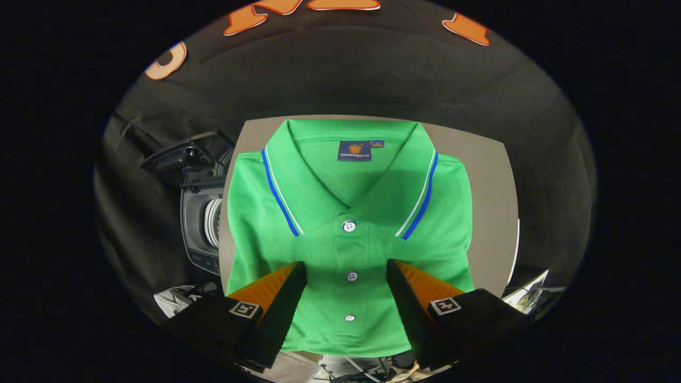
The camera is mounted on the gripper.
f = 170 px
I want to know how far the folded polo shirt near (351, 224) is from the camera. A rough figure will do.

Approx. 14 centimetres

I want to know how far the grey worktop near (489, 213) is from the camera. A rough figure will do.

Approx. 16 centimetres

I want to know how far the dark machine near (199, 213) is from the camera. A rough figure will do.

Approx. 43 centimetres

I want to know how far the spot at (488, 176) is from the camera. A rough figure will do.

Approx. 17 centimetres

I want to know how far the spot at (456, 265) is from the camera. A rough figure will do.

Approx. 13 centimetres

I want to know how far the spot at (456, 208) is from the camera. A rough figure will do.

Approx. 14 centimetres

